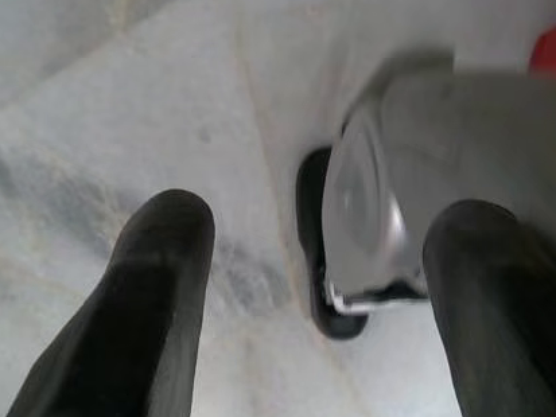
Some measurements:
[request] 30 inches — is the spot at pixel (537, 36) closer than that to the camera?
[reply] Yes.
[request] Estimate the camera's range to the spot at pixel (166, 63). No need to be exact.
[reply] 22 inches.
[request] how far away is the spot at pixel (167, 198) from the camera in this shot
No need to be exact.
[reply] 4 inches.
[request] Depth estimate for the spot at pixel (113, 43), please. No need to be exact.
[reply] 22 inches.
[request] Order the spot at pixel (96, 70) and the spot at pixel (158, 284) by distance to the camera: which is closest?
[reply] The spot at pixel (158, 284).
[request] Report the point-to-point distance between the spot at pixel (166, 63) and the spot at pixel (96, 70). No need to be exact.
[reply] 3 inches.
[request] Please report the distance between the lens and the spot at pixel (123, 129). No need to be exact.
[reply] 22 inches.
[request] Now find how far the spot at pixel (113, 43) is from the spot at pixel (167, 198). No need to be exact.
[reply] 20 inches.
